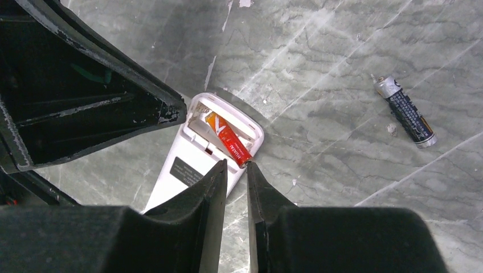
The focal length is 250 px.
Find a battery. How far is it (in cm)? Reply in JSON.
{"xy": [406, 113], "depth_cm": 12.4}
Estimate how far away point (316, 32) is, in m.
0.137
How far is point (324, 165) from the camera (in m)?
0.158
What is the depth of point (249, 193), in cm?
9.4
